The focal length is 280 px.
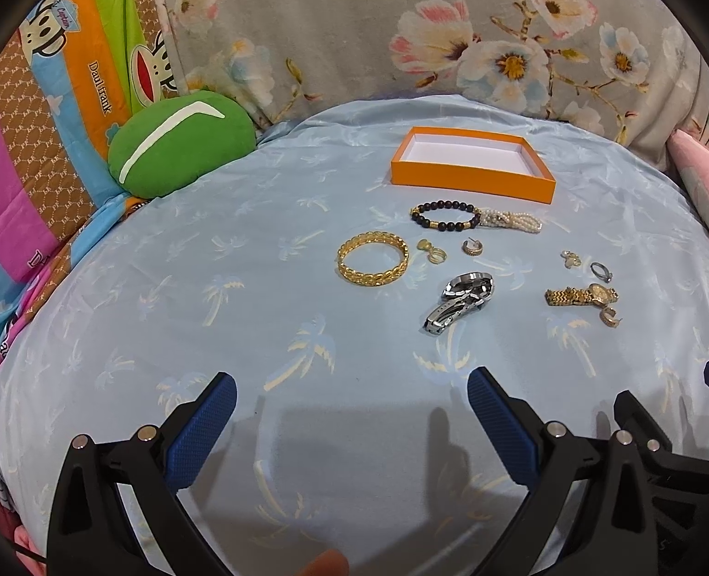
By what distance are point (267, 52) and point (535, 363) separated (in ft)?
2.339

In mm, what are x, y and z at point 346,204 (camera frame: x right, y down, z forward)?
(-9, -94, 308)

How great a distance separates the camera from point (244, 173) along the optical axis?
446 millimetres

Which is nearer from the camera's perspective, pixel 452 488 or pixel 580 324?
pixel 452 488

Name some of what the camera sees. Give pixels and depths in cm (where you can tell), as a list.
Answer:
- cartoon-print cover (51, 127)
- small gold charm (433, 252): 22.3 cm
- silver watch (460, 298): 17.2 cm
- gold bangle (373, 262)
- green cushion (180, 144): 45.5 cm

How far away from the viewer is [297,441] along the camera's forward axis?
0.126m

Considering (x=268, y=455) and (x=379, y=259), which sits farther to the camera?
(x=379, y=259)

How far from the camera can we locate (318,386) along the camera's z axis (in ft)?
0.489

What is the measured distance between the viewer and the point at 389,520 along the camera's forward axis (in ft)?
0.303

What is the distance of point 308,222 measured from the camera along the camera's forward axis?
0.285 metres

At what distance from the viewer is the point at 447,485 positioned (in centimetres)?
10.1

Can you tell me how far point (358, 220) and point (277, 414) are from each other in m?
0.199

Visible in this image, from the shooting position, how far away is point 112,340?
188 mm

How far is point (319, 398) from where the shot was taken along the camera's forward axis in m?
0.143

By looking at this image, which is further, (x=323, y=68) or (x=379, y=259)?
(x=323, y=68)

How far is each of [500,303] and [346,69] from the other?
0.582 metres

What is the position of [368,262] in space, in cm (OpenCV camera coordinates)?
(1.1, -2.0, 22.3)

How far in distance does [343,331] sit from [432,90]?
0.583 m
